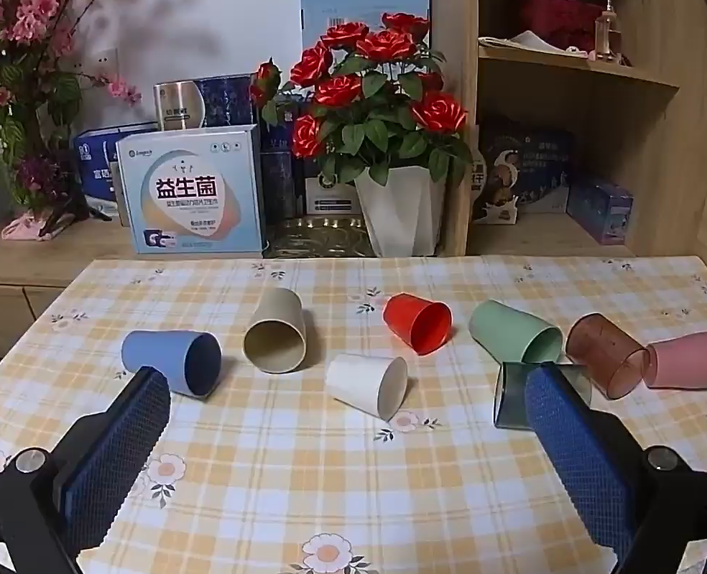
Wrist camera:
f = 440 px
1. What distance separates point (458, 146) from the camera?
Its depth is about 63.2 centimetres.
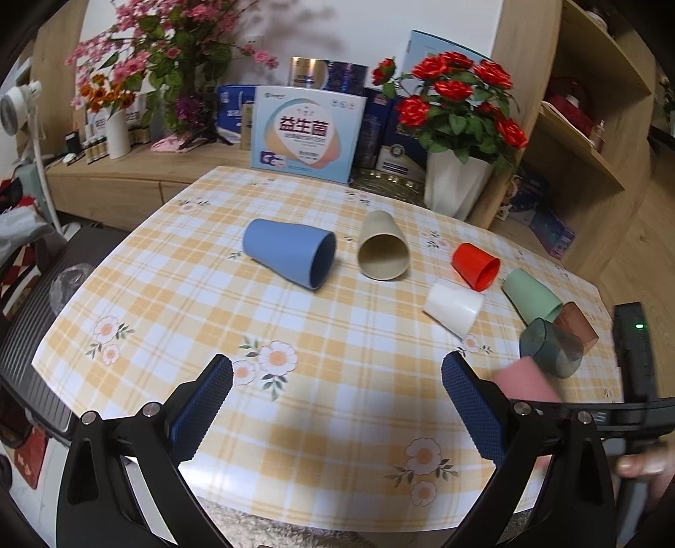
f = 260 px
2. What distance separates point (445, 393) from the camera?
Its depth is about 24.4 centimetres.
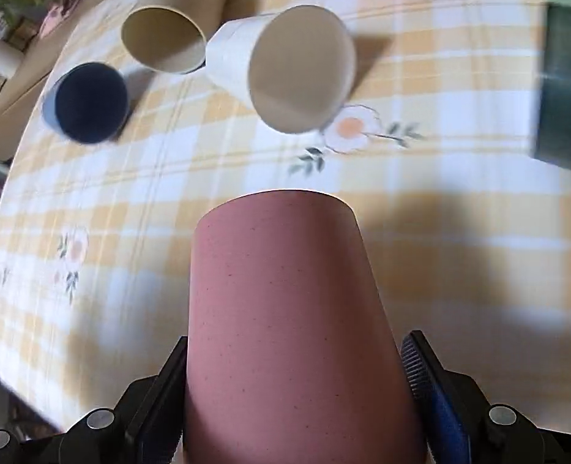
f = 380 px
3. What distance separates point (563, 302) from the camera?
Its depth is about 11.8 centimetres.
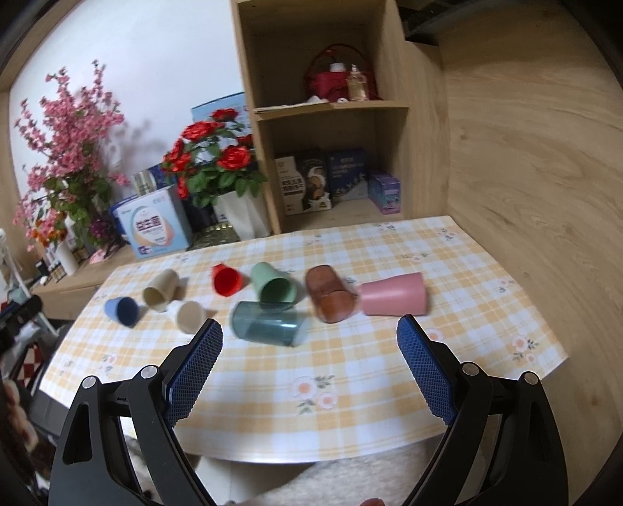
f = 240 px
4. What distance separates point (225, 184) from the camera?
Its depth is about 57.6 centimetres.
